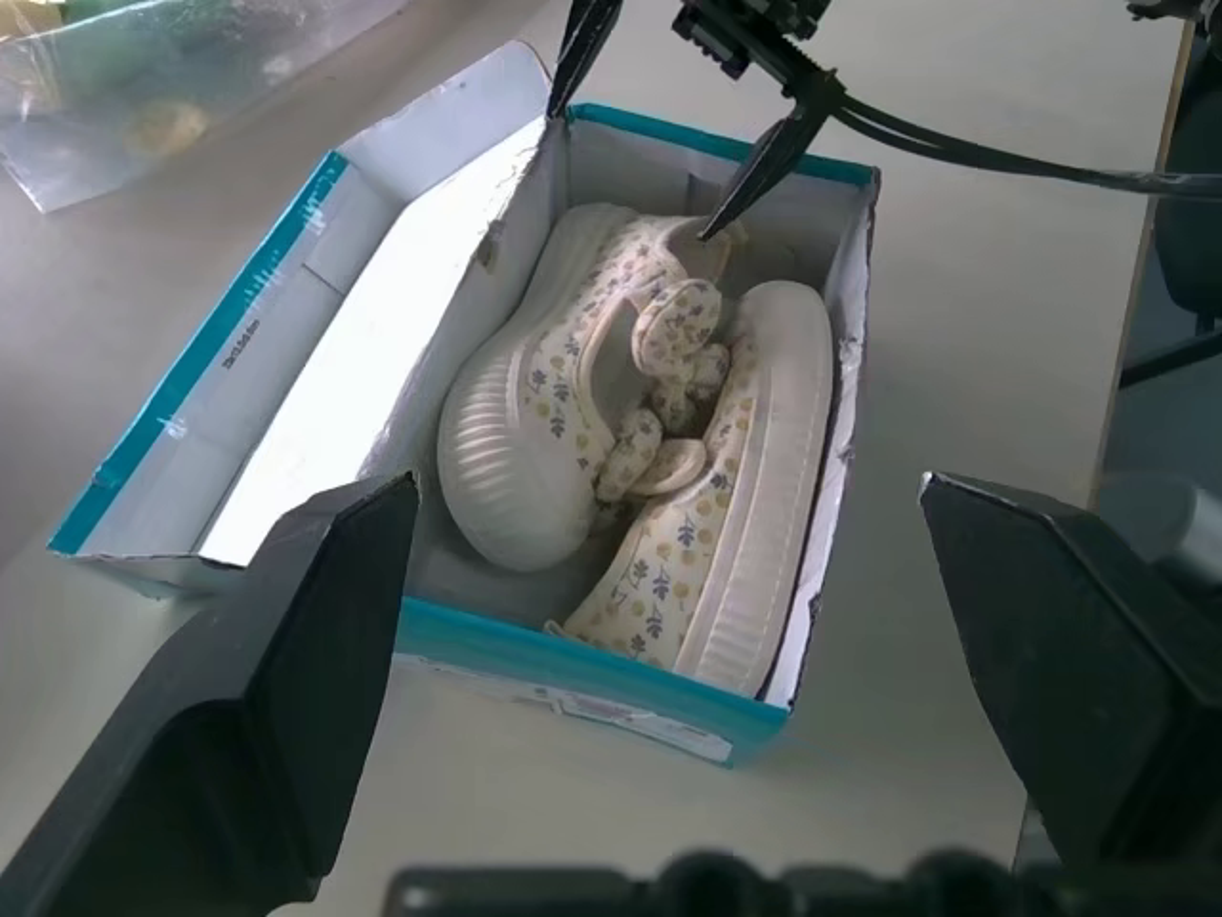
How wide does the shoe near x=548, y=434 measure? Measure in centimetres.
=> 6.9cm
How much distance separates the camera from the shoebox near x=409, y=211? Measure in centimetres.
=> 34.7cm
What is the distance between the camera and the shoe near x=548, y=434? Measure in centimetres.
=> 25.3cm
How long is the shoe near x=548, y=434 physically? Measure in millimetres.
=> 148mm
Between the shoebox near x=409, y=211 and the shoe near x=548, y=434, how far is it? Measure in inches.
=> 6.3in
